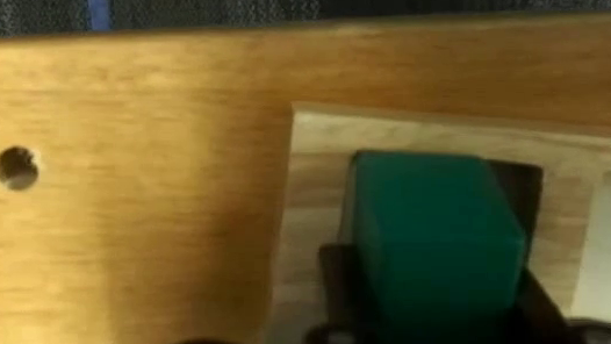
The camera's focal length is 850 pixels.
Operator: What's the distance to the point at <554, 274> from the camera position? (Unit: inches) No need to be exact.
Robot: 7 in.
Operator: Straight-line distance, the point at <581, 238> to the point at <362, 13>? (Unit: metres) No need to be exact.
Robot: 0.90 m.
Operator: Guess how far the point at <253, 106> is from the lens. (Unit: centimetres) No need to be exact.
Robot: 17 cm.
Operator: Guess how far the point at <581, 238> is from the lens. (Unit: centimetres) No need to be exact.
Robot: 17 cm.
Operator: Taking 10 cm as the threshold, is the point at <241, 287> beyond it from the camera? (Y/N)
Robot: Y.
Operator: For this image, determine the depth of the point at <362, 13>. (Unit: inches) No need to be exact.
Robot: 41 in.
